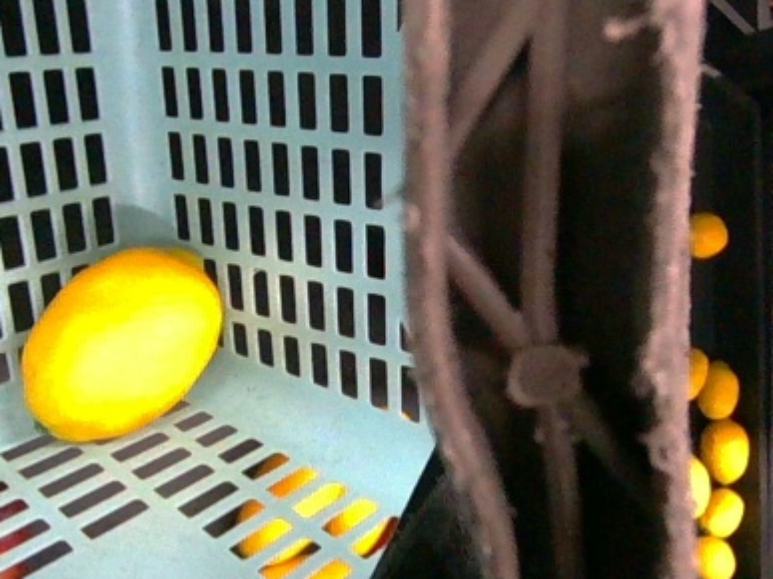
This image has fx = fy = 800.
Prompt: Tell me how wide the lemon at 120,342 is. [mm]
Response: About 83 millimeters

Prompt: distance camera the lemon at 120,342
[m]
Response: About 0.294 meters

